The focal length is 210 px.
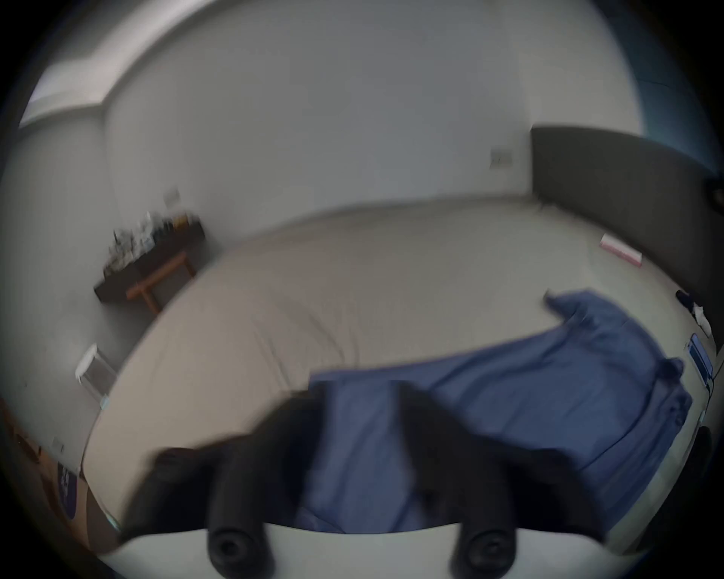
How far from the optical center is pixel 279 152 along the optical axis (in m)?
0.973

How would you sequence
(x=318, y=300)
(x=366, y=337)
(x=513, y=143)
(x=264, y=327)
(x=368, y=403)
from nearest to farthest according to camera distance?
(x=368, y=403) → (x=366, y=337) → (x=264, y=327) → (x=318, y=300) → (x=513, y=143)

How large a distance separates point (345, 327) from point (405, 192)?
100.5cm

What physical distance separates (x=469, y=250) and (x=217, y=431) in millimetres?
720

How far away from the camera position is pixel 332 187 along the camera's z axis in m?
1.106

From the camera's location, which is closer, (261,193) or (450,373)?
(450,373)

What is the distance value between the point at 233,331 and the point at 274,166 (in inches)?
39.25

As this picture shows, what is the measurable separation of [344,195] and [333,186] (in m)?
0.083

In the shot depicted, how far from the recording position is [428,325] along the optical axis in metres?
0.365

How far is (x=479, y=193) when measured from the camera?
111.7 centimetres

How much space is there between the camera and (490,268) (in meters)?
0.476

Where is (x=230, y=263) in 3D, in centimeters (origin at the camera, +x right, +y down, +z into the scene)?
(-60.4, -12.3, 86.5)

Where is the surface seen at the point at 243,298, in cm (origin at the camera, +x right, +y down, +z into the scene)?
(-34.9, 2.4, 56.6)

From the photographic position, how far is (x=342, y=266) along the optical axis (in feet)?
2.015

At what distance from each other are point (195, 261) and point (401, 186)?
60.99 inches

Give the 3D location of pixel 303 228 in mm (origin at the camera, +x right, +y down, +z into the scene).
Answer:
(-300, -317, 1037)

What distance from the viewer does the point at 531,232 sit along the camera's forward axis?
2.012 feet

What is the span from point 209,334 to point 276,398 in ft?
1.011

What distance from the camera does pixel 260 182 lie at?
105.6 cm

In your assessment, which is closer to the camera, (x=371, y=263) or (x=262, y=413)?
(x=262, y=413)

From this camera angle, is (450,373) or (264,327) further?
(264,327)

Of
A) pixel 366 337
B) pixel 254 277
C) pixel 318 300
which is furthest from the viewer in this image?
pixel 254 277

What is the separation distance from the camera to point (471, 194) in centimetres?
112.5
